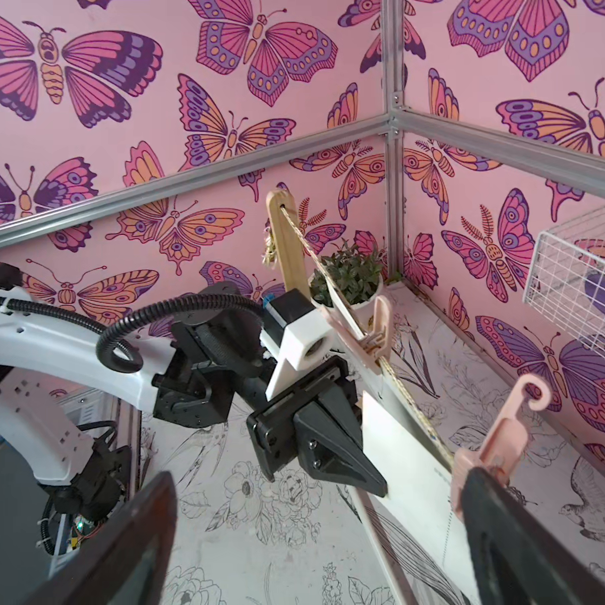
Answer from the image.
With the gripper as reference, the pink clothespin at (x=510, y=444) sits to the right.
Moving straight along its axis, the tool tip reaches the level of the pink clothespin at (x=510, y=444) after 4 cm.
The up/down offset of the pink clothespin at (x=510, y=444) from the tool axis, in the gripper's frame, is 3 cm down.
